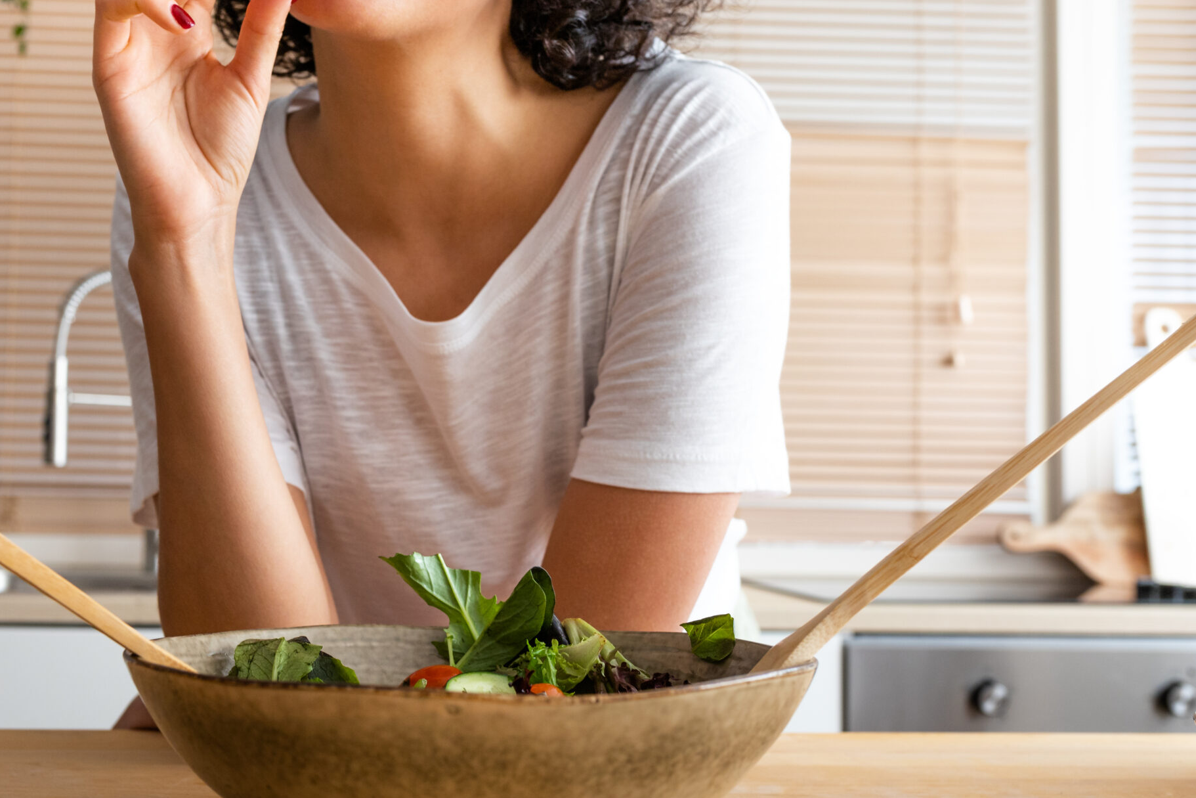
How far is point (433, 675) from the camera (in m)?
0.605
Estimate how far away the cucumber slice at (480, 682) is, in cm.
56.2
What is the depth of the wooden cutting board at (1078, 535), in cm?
259.0
